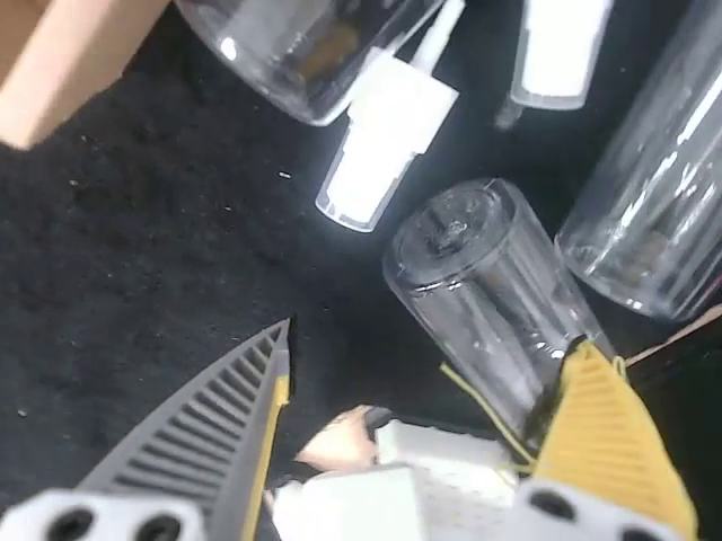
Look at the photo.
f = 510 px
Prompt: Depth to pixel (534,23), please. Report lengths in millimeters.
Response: Relative to the camera, pixel (534,23) sits at a depth of 125 millimeters.

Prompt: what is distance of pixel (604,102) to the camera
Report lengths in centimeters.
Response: The range from the camera to pixel (604,102) is 14.5 centimeters.

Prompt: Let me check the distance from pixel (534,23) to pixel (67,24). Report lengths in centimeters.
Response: The direct distance between pixel (534,23) and pixel (67,24) works out to 10.2 centimeters.

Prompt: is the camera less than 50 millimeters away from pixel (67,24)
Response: no

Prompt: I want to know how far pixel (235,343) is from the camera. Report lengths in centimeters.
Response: In this image, the depth of pixel (235,343) is roughly 18.4 centimeters.

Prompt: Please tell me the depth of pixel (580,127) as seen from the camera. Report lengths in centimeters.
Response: Relative to the camera, pixel (580,127) sits at a depth of 14.9 centimeters.

